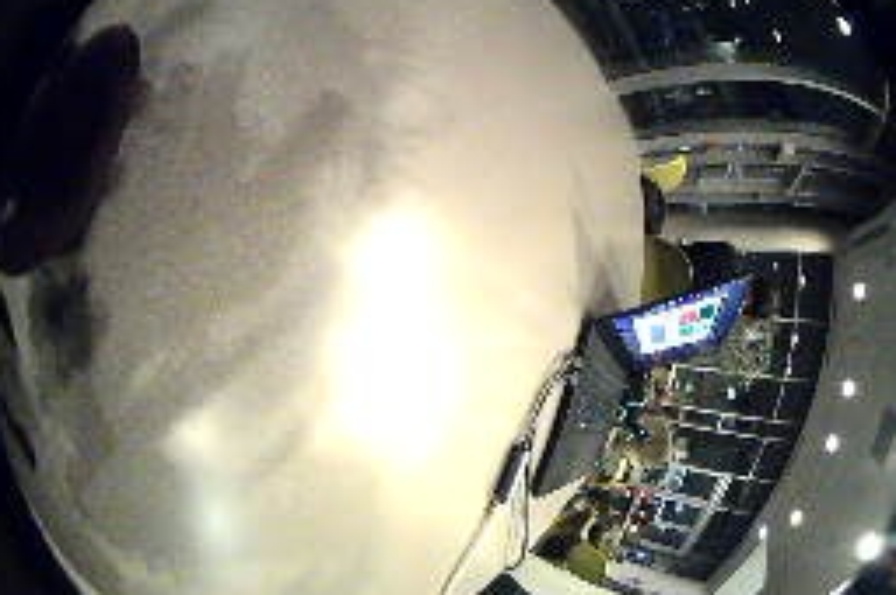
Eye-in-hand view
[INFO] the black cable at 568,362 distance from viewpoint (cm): 31.1
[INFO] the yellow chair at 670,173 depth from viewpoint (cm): 144.5
